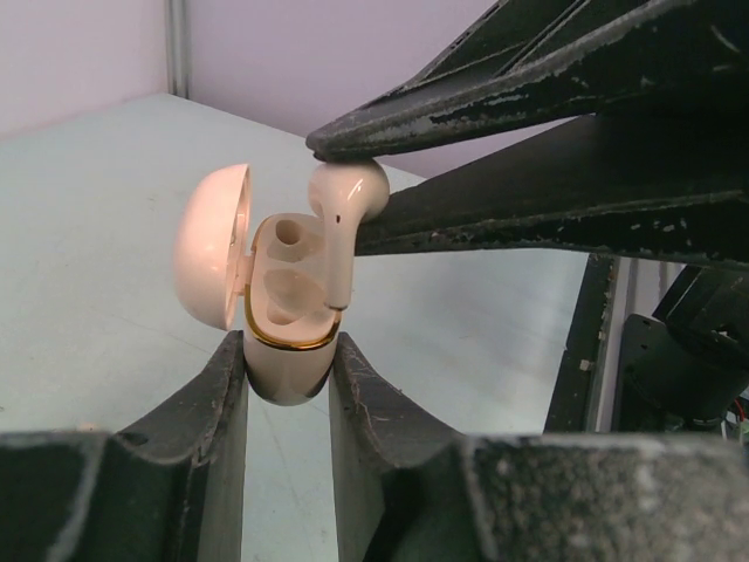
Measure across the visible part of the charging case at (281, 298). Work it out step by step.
Real span ≈ 4.8 cm
Opposite edges: (193, 193), (331, 357)
Apparent span = sqrt((331 - 193)^2 + (357 - 193)^2) = 214 px
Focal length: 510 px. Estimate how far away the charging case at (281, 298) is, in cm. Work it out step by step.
Depth = focal length * real span / apparent span = 510 * 4.8 / 214 = 11.4 cm
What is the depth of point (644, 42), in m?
0.071
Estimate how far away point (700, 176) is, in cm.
7.9
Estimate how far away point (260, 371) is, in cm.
11.7
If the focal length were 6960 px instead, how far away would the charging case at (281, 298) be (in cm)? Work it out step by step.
Depth = focal length * real span / apparent span = 6960 * 4.8 / 214 = 156.1 cm
